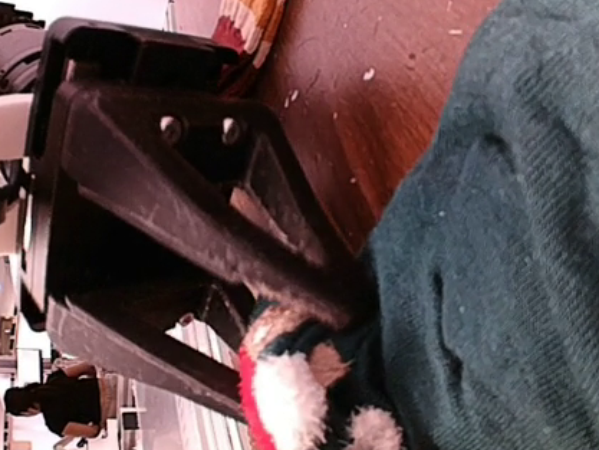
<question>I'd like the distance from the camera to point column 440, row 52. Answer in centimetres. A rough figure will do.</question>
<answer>10 cm</answer>
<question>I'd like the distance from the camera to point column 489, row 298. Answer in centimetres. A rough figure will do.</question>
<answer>8 cm</answer>
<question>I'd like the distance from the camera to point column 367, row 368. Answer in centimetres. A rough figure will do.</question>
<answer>9 cm</answer>
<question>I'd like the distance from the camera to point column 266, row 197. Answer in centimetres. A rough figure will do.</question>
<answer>13 cm</answer>
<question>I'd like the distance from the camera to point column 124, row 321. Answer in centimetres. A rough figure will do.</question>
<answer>13 cm</answer>
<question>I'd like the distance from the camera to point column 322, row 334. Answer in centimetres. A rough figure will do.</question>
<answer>10 cm</answer>
